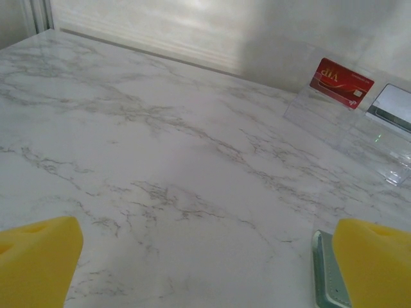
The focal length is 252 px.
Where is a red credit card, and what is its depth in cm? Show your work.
Location: (340, 83)
Edges: (315, 72), (364, 95)
Apparent size = √((364 − 315)² + (95 − 72)²) = 54 px
True size ≈ 8.5 cm
Distance from the camera = focal length × true size ÷ apparent size = 252 × 8.5 ÷ 54 = 39.7 cm
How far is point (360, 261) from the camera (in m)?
0.080
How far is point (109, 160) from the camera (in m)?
0.274
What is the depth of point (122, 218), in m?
0.227
